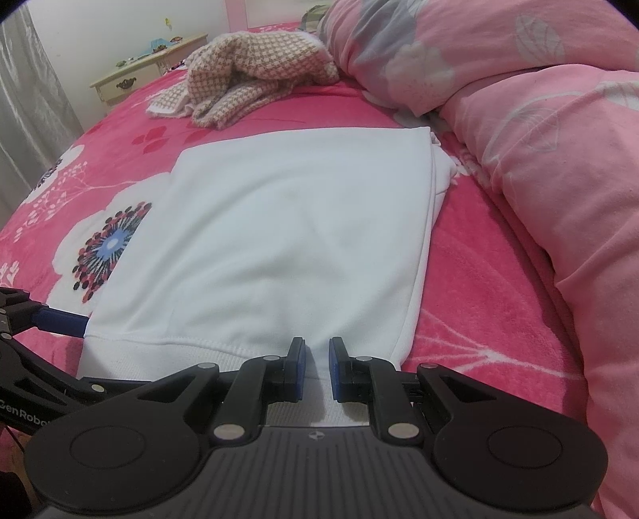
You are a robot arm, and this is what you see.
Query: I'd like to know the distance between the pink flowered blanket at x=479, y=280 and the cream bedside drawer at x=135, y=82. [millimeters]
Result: approximately 1558 millimetres
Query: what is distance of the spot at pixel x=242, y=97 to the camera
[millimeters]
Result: approximately 400 millimetres
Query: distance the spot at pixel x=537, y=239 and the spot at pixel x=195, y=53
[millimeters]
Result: approximately 650 millimetres
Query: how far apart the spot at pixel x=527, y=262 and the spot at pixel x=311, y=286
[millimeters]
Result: approximately 166 millimetres
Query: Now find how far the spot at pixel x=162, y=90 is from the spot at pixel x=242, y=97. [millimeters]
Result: approximately 441 millimetres
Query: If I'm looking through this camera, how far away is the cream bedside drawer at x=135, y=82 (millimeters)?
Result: approximately 1034 millimetres
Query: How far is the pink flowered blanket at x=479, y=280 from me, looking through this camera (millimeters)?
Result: approximately 188 millimetres
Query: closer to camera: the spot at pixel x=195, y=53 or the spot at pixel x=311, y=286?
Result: the spot at pixel x=311, y=286
